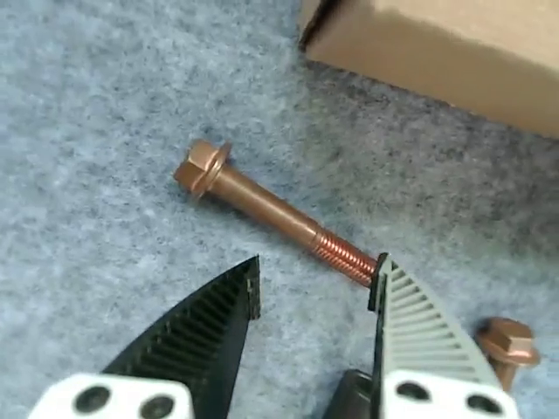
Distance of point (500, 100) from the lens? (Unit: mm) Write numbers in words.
ninety-eight millimetres
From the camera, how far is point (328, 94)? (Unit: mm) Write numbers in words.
one hundred twenty millimetres
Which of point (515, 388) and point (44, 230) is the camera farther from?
point (515, 388)
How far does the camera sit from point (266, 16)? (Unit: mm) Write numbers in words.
one hundred fifteen millimetres
